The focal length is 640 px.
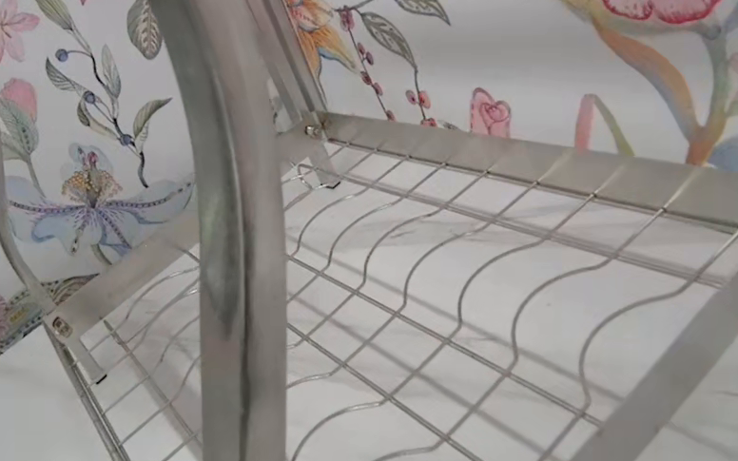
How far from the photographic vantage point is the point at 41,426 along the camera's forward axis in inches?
18.26

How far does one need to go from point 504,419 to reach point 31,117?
0.538 metres

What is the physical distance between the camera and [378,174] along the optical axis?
58.3 cm

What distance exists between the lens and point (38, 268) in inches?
25.52

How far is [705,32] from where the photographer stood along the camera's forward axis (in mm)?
394

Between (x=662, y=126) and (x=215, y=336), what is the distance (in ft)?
1.328

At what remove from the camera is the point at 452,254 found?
455 millimetres

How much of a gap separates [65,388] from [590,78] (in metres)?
0.455

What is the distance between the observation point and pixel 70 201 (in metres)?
0.654

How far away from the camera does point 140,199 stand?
0.699 m

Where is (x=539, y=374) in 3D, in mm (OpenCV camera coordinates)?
(84, 69, 347)

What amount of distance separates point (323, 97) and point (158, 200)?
0.227m

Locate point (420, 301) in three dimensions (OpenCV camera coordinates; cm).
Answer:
(3.0, 4.3, 42.5)

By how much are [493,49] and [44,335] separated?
0.473m

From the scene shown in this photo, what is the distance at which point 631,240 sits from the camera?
39.2 centimetres

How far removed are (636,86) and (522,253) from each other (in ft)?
0.407

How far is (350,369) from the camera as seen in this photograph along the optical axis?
0.393 m

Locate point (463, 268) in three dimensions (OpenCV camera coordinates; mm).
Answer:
(58, 23, 438)
